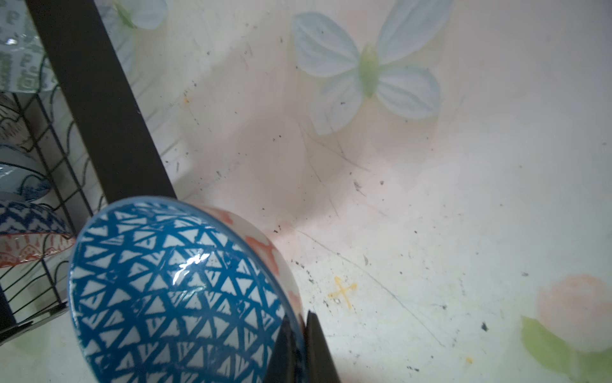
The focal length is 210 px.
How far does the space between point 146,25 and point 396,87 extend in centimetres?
23.2

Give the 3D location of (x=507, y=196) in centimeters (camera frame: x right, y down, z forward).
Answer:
(12.9, -0.4, 13.2)

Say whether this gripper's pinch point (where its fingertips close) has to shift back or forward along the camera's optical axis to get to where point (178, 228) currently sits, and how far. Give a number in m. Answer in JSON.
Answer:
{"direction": "forward", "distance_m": 0.021}

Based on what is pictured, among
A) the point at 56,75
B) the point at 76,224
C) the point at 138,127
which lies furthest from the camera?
the point at 76,224

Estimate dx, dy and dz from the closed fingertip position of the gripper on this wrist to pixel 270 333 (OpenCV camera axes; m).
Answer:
(-0.016, 0.020, 0.030)

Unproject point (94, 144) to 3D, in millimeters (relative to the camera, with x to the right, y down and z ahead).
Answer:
(-135, -36, 141)

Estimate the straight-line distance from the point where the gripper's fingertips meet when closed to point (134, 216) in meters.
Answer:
0.085

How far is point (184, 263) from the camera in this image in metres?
0.129

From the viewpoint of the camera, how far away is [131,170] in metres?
0.156

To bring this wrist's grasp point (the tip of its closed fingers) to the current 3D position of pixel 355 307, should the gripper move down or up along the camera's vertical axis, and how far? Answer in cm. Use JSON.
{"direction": "down", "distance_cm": 2.8}

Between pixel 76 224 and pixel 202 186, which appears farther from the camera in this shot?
pixel 76 224

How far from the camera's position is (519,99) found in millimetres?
124

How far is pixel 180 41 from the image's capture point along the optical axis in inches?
7.51

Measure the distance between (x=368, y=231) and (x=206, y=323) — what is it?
123 millimetres

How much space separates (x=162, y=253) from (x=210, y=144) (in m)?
0.108

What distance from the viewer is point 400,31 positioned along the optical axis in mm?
138

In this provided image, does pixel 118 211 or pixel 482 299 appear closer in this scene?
pixel 118 211

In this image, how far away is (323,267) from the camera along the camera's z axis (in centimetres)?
17.8

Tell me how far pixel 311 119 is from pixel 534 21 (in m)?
0.133

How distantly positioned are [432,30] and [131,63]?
262 millimetres

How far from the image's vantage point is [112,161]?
147mm

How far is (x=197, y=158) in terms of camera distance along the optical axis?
7.98 inches

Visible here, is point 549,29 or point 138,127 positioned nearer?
point 549,29

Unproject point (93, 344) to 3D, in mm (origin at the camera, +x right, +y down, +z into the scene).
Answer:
(-102, 65, 106)

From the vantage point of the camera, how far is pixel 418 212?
0.490 feet

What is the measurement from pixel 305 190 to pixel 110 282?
5.06 inches

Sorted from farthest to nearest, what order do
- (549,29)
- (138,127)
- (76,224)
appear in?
(76,224) > (138,127) > (549,29)
